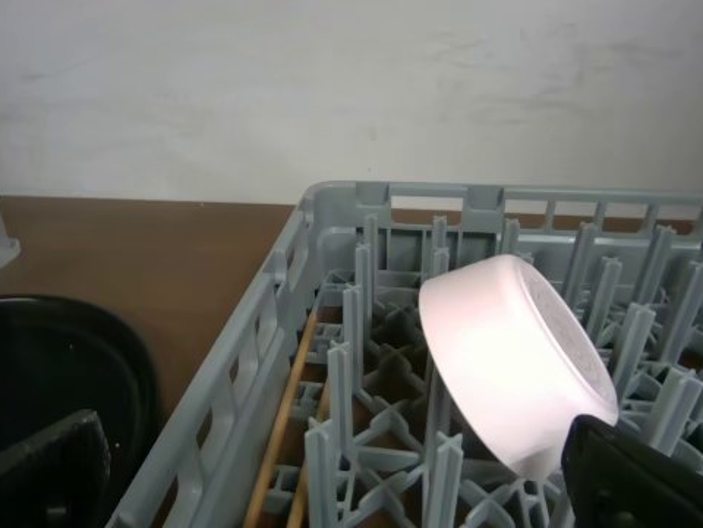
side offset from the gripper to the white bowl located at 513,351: right by 3.2 inches
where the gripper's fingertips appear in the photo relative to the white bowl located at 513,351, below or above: below
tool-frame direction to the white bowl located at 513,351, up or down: down
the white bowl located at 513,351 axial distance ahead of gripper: 4.2 inches
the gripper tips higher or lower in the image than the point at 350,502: higher
